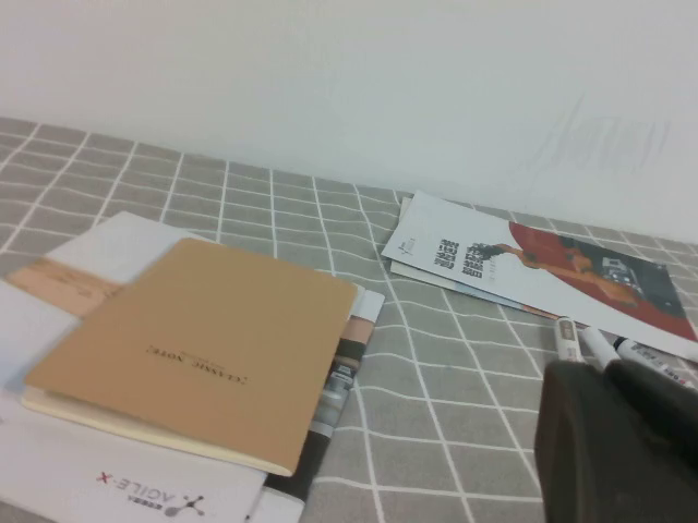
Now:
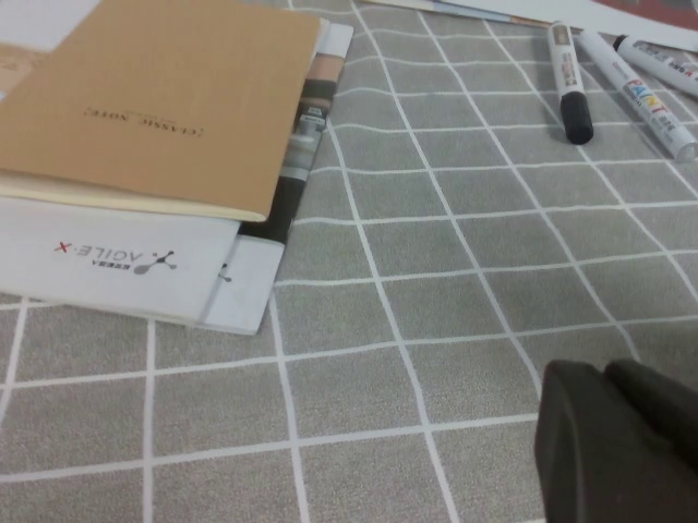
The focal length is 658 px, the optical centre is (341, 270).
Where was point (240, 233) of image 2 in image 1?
[265, 485]
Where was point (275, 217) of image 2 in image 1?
[299, 473]
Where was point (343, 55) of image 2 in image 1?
[373, 319]
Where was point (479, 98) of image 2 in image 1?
[491, 377]
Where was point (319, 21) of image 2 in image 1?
[356, 286]
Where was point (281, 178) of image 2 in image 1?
[310, 432]
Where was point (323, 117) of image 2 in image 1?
[351, 376]
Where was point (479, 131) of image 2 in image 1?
[490, 409]
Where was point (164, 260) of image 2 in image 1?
[193, 505]
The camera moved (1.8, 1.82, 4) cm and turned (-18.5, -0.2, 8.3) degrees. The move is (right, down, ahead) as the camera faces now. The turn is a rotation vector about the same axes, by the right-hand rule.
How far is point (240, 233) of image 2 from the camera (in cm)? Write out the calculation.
Match in image 1: (265, 485)
Lens distortion: small
Without the rotation = (265, 485) rotated by (18.5, 0.2, -8.3) degrees = (286, 274)
Shift in x = 286 − 240 = 46 px
Pixels from centre = 286 − 341 = -55 px
Depth = (focal length × move right − pixels from centre × move ahead) / shift = (658 × 1.8 − (-55) × 4) / 46 = (1184.4 − (-220)) / 46 = 1404.4 / 46 = 30.5 cm
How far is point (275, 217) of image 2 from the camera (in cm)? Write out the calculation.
Match in image 1: (299, 473)
Lens distortion: small
Without the rotation = (299, 473) rotated by (18.5, 0.2, -8.3) degrees = (317, 259)
Shift in x = 317 − 275 = 42 px
Pixels from centre = 317 − 341 = -24 px
Depth = (focal length × move right − pixels from centre × move ahead) / shift = (658 × 1.8 − (-24) × 4) / 42 = (1184.4 − (-96)) / 42 = 1280.4 / 42 = 30.5 cm
